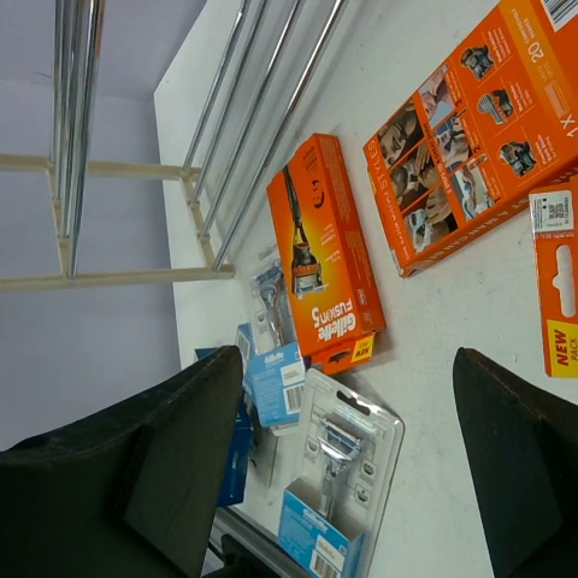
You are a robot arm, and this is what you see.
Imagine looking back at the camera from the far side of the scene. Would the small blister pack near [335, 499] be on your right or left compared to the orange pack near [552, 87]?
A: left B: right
B
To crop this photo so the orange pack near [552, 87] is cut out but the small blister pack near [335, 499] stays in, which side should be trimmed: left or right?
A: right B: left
A
